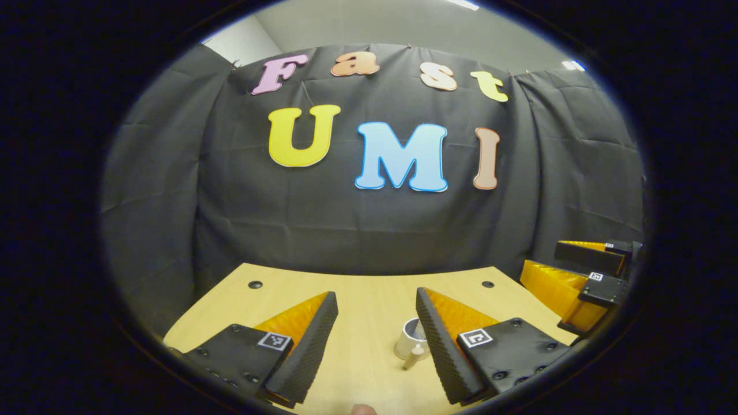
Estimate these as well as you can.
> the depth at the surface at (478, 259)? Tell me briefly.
About 0.597 meters.
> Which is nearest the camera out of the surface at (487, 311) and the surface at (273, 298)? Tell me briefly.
The surface at (487, 311), I think.
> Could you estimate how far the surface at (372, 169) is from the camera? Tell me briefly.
The surface at (372, 169) sits about 0.534 meters away.
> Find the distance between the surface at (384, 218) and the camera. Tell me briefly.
Looks like 0.564 meters.
